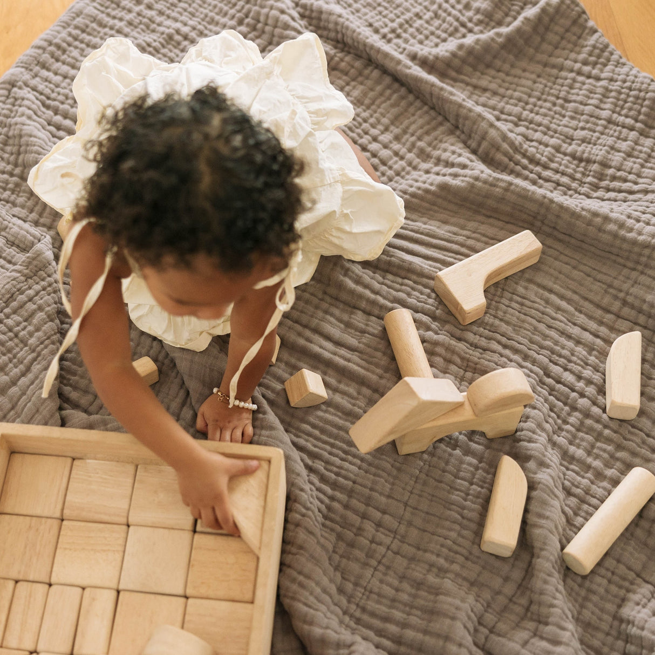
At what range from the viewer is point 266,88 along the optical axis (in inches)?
30.4

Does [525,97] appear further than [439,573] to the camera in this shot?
Yes

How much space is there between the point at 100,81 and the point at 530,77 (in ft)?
2.31

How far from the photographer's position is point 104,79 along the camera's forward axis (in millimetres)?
790

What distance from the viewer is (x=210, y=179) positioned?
50cm

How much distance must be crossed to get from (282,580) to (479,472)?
0.29 metres

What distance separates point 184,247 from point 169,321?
0.34 meters

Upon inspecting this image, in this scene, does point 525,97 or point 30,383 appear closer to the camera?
point 30,383

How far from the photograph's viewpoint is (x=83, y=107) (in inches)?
31.2

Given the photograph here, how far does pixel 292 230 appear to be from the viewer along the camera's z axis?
1.89 feet

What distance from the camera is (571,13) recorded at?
3.56 ft

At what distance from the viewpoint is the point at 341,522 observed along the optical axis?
2.56 feet

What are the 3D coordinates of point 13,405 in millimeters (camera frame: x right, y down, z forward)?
(-404, 100, 799)

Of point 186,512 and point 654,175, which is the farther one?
point 654,175

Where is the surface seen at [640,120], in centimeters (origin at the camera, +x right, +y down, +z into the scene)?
(51, -34, 101)

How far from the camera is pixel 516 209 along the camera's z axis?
0.97 m

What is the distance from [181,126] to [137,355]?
425 mm

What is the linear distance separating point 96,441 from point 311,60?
0.57 metres

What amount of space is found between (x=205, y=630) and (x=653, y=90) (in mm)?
1026

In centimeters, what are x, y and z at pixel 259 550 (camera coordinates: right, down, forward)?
(-7, 22, 62)

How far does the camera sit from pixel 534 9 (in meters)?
1.08

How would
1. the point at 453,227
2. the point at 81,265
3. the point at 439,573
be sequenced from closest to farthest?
the point at 81,265
the point at 439,573
the point at 453,227

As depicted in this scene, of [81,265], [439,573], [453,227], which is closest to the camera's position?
[81,265]
